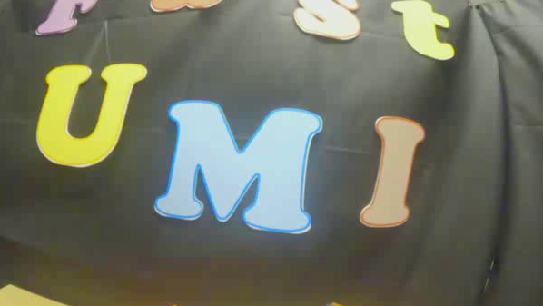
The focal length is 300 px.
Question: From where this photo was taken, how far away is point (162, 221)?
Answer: It's about 0.63 meters away.

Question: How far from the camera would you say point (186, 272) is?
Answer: Around 0.62 meters.

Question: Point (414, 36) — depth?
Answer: Somewhere near 0.93 meters.

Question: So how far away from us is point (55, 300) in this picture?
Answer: Looks like 0.54 meters.

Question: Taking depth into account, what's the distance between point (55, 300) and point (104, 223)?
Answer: Approximately 0.32 meters.

